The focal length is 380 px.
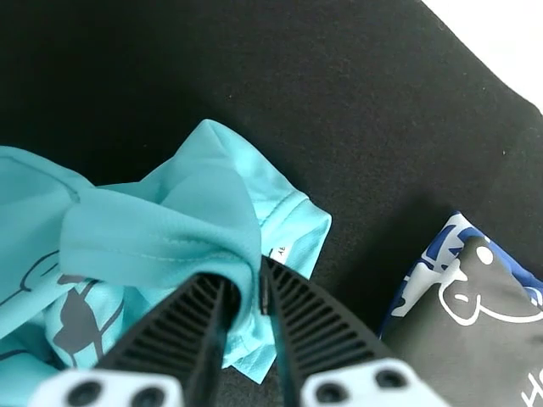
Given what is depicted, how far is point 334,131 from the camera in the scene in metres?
0.282

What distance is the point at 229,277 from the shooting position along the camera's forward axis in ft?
0.392

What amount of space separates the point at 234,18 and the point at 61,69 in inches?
4.70

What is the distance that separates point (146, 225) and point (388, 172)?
0.677ft

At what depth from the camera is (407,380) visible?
0.246 ft

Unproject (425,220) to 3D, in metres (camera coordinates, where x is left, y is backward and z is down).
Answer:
(-0.120, -0.293, 0.017)

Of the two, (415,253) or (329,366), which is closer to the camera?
(329,366)

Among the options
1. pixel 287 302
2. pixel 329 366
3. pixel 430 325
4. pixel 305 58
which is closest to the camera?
pixel 329 366

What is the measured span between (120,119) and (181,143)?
0.132 feet

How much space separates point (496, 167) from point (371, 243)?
130 mm

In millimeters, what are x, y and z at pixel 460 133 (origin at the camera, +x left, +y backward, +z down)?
(-154, -309, -51)

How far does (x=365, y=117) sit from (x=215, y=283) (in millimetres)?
213

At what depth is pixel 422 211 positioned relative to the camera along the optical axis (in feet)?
0.961

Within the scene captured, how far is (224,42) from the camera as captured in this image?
10.58 inches

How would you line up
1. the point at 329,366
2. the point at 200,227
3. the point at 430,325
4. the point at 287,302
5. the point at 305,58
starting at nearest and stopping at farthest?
the point at 329,366
the point at 287,302
the point at 200,227
the point at 430,325
the point at 305,58

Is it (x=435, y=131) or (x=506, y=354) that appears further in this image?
(x=435, y=131)

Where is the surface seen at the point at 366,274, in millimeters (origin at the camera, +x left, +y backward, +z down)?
(-71, -276, 55)

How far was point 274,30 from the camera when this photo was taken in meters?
0.278

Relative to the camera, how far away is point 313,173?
27.5 centimetres

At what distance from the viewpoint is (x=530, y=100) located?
1.082ft

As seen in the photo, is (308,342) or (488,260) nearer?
(308,342)

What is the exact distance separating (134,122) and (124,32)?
2.37 inches

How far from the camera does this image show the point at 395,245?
0.933 ft
